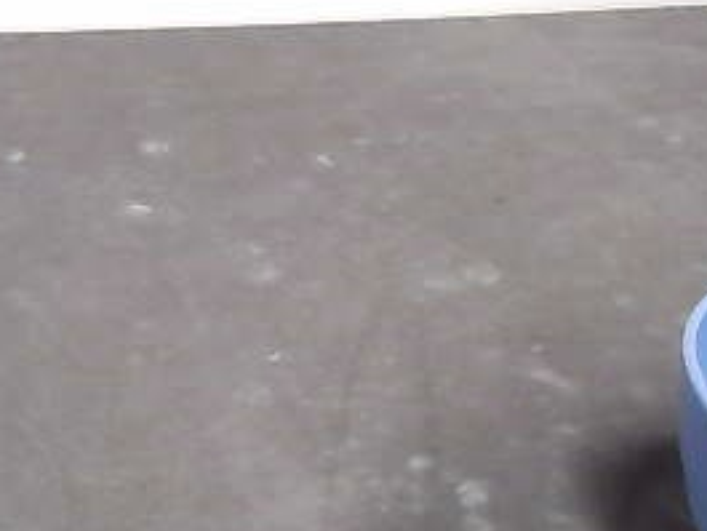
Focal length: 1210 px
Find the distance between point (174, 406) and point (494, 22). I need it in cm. 50.4
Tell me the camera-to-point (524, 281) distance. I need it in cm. 48.6
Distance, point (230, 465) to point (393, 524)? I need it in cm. 5.5
